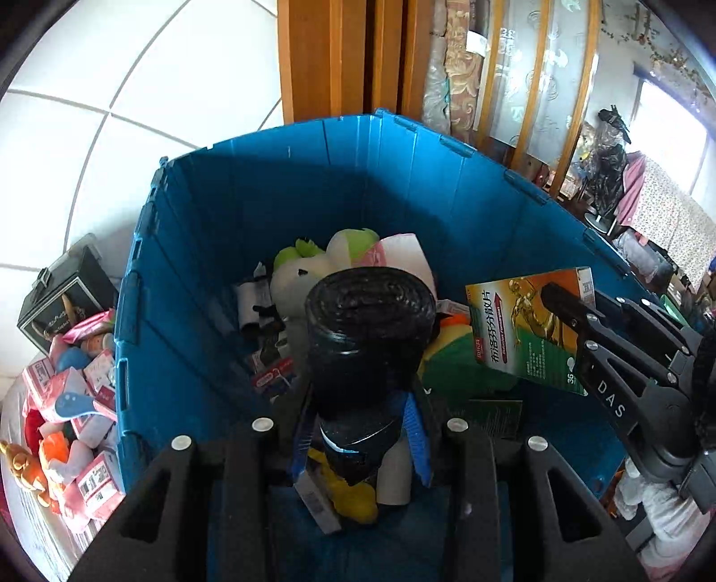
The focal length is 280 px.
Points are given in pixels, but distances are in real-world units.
Prompt: How far from the spot at (386, 486) is the spot at (551, 221)?
Response: 35.0 cm

Prompt: Along the viewing direction, how far away is the spot at (386, 486)?
Response: 27.1 cm

Prompt: Please compare the spot at (551, 221) and the spot at (581, 353) and say which is nearer to the camera.
Response: The spot at (581, 353)

Prompt: What's the camera-distance offset of the spot at (267, 198) beyond the spot at (332, 498)?
Response: 18.5 cm

Prompt: please estimate depth for the spot at (276, 179)
Response: 43.5 cm

Prompt: What distance is the spot at (462, 392) from the camera at?
Response: 28.5 cm

Prompt: How far is the spot at (581, 353) located from the spot at (267, 198)?
Response: 49.0 cm

